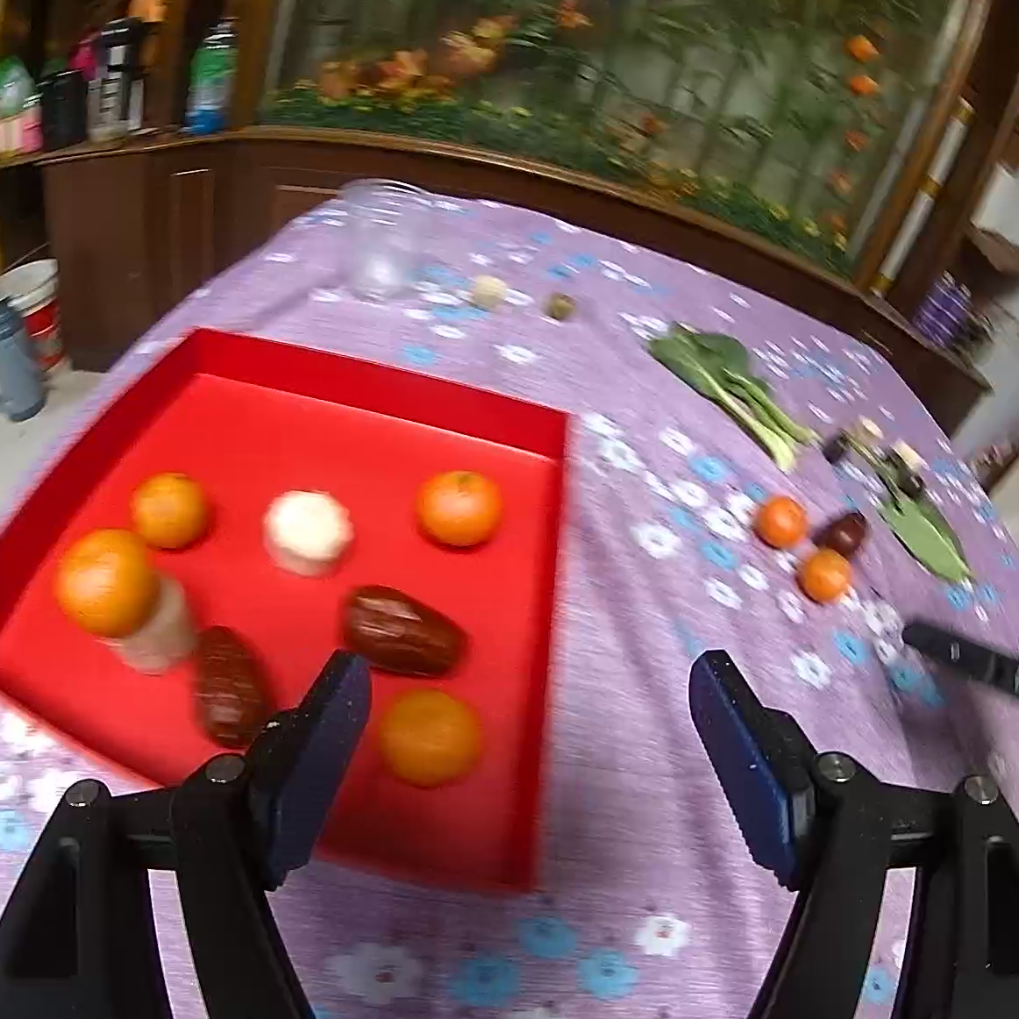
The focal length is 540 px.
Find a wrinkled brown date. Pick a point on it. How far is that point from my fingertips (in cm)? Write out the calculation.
Where the fingertips would meet: pixel (530, 654), depth ≈ 13.1 cm
Wrinkled brown date: pixel (403, 637), depth ≈ 18.0 cm
Ahead = object depth - fingertip depth = 18.0 - 13.1 = 4.9 cm
Right of the fingertips ≈ -4.4 cm
Down from the fingertips ≈ 0.8 cm
Total distance = √(ahead² + right² + down²) = √(4.9² + (-4.4)² + 0.8²) = 6.6 cm
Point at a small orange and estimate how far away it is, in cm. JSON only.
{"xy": [428, 736], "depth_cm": 15.6}
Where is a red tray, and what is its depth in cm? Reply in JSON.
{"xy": [262, 419], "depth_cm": 26.8}
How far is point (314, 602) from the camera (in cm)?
20.6
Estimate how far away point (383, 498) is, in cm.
25.4
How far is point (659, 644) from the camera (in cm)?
23.9
